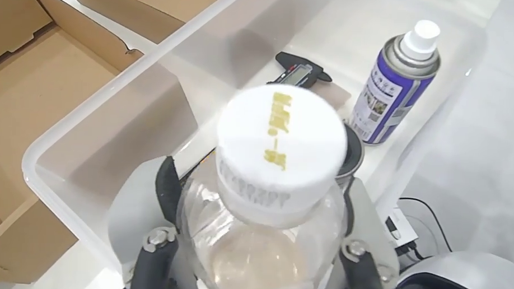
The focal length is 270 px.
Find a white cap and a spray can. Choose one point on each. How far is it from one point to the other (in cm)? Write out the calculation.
White cap: pixel (417, 43), depth ~ 17.8 cm
Spray can: pixel (407, 64), depth ~ 18.5 cm
Offset across the image ~ 1.1 cm
Depth offset = 18.5 - 17.8 = 0.7 cm
Straight-line distance = sqrt(offset across the image**2 + depth offset**2) = sqrt(1.1**2 + 0.7**2) = 1.3 cm
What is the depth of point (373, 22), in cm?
25.6
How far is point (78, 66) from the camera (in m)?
0.328
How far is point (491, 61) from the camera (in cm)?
131.3
